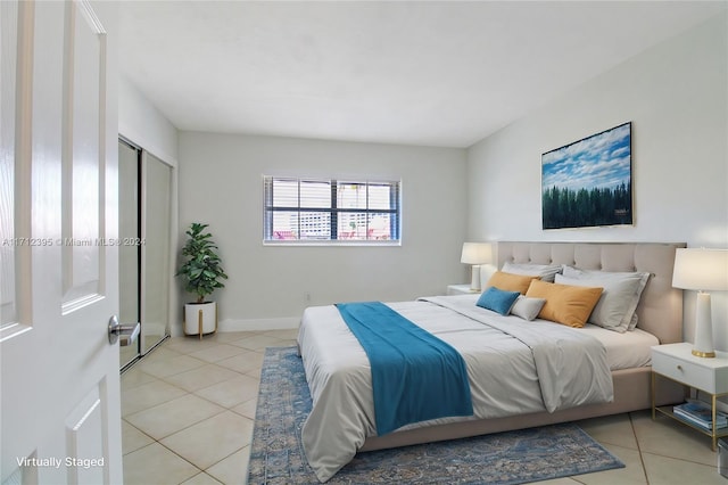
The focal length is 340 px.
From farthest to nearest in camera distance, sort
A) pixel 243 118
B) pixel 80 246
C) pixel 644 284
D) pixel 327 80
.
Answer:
pixel 243 118, pixel 327 80, pixel 644 284, pixel 80 246

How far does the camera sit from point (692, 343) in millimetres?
2369

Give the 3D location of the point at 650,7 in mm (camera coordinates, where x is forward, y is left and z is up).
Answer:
(2154, -1808, 1485)

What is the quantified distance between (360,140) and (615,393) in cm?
399

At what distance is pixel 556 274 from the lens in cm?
316

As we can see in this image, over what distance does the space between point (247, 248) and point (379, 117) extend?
2.45 m

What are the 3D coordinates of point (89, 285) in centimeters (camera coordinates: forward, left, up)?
(77, 62, -10)

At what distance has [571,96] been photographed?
10.8 ft

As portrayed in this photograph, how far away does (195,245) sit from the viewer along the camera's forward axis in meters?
4.30

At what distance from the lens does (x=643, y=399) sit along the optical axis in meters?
2.34

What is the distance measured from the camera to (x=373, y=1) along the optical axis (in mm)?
2098

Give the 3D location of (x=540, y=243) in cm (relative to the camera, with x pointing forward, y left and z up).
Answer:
(359, -186, -1)

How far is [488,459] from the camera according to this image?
1.92 meters

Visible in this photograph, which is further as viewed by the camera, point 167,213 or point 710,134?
point 167,213

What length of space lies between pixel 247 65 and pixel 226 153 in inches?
79.4

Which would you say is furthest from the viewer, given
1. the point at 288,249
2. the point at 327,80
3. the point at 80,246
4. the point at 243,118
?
the point at 288,249

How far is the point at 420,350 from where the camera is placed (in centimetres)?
208

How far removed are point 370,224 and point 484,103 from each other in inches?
90.6

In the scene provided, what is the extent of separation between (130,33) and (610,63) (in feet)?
12.1

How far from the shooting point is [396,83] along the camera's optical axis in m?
3.15

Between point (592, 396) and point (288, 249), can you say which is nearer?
point (592, 396)

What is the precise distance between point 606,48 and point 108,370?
354 cm

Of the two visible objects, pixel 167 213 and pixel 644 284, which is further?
pixel 167 213
